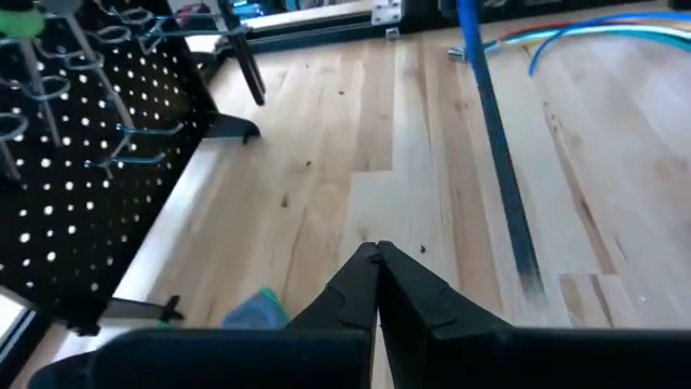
Looking at the spot at x=610, y=198 and the spot at x=164, y=145, the one further back is the spot at x=164, y=145.
Looking at the spot at x=195, y=124 and the spot at x=468, y=246, the one further back is the spot at x=195, y=124.
Looking at the spot at x=61, y=145 and the spot at x=389, y=185, the one further back is the spot at x=389, y=185.
The distance from the camera to the spot at x=592, y=237 is 28.6 cm.
The spot at x=468, y=246 lies at a distance from the spot at x=610, y=198 of about 13.6 cm.
The distance from the spot at x=164, y=145 to the spot at x=61, y=145 is 12.5 cm.
